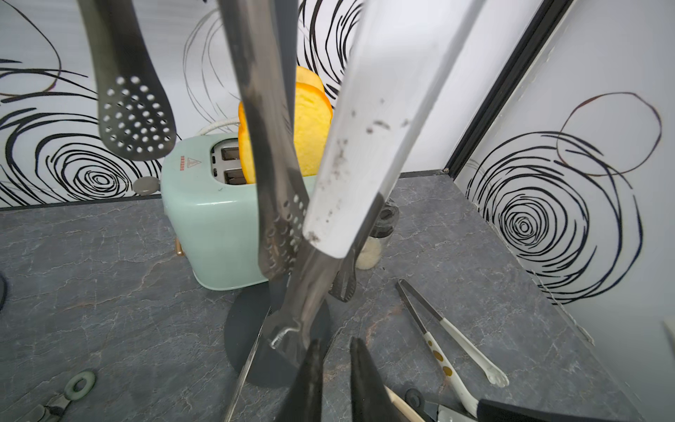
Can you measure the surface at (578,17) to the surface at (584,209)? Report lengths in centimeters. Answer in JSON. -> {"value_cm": 29.7}
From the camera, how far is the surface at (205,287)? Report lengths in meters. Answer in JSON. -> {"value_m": 0.316}
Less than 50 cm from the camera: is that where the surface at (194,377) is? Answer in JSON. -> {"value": true}
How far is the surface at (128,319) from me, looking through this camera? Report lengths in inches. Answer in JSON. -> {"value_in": 11.8}
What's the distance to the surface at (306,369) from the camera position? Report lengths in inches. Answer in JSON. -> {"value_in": 2.9}
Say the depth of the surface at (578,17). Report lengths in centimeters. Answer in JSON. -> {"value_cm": 38.7}
